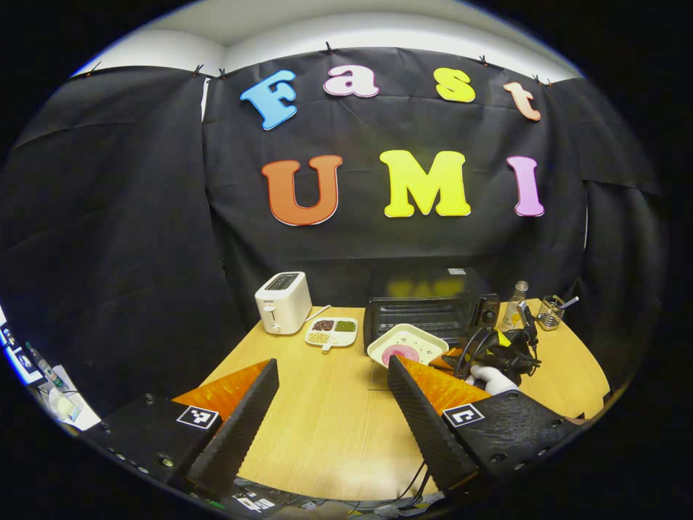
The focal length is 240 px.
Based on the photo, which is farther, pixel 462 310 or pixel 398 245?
pixel 398 245

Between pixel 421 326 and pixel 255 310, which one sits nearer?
pixel 421 326

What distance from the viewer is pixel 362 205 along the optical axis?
843 mm

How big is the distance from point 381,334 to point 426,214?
52.7 centimetres

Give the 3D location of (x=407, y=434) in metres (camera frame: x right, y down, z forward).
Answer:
(0.124, 0.379, 0.310)

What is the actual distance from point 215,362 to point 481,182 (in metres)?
1.433

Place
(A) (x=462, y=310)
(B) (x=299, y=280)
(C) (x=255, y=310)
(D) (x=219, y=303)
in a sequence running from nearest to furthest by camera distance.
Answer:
(A) (x=462, y=310)
(B) (x=299, y=280)
(D) (x=219, y=303)
(C) (x=255, y=310)

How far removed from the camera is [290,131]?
78.1cm

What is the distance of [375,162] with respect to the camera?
2.624 ft

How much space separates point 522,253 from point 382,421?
2.993 feet

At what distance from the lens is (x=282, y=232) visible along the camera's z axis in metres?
0.879

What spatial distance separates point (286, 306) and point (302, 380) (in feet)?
0.829

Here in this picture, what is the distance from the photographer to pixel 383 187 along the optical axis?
2.690 feet

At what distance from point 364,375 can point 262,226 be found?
71.2 cm

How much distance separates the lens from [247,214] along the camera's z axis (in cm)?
84.3

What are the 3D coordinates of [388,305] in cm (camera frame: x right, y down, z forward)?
(9.9, 11.9, 52.2)

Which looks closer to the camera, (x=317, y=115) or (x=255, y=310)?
(x=317, y=115)

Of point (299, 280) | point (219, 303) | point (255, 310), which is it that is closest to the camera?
point (299, 280)

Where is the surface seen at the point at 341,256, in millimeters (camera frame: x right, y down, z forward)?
(-21, -18, 890)

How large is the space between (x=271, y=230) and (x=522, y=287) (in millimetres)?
906

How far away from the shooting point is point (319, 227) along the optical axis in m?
0.872

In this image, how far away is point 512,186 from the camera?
2.399 ft

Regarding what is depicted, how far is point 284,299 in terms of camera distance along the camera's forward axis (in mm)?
637
